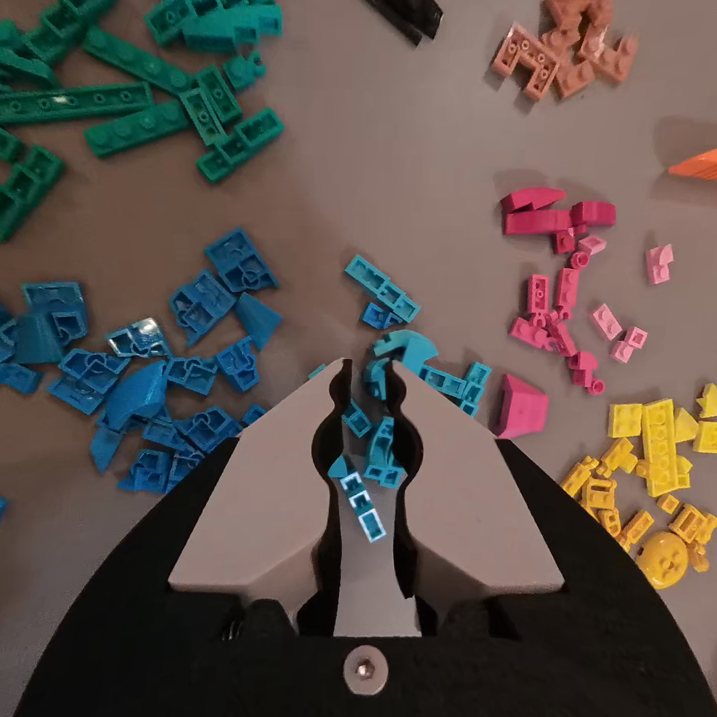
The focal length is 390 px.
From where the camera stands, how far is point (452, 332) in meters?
0.169

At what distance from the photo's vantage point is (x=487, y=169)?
169 millimetres

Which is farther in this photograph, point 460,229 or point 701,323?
point 701,323

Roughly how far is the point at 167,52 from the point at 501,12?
0.126 m

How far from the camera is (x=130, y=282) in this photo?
145 mm

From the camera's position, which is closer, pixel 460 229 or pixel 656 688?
pixel 656 688

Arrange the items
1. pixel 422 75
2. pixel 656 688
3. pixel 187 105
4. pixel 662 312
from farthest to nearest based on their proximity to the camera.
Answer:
pixel 662 312, pixel 422 75, pixel 187 105, pixel 656 688

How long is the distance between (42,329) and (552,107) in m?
0.210

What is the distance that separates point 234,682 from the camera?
0.149 feet

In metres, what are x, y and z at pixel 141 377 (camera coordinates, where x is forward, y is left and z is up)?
(0.140, 0.076, -0.008)

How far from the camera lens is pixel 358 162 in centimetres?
15.9

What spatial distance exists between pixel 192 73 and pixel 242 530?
0.501ft

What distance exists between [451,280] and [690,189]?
0.126 m

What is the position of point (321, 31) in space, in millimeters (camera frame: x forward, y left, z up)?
(155, 13, 115)

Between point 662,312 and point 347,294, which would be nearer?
point 347,294

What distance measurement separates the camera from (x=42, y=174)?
5.39 inches

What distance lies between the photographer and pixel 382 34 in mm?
159

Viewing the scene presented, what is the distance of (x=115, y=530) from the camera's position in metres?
0.146

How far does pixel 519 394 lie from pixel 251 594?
0.451ft

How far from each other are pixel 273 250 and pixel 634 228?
0.162 m

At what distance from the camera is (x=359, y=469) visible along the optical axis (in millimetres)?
163

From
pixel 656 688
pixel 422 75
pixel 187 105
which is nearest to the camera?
pixel 656 688

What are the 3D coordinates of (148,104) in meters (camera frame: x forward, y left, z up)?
(0.141, 0.069, 0.082)
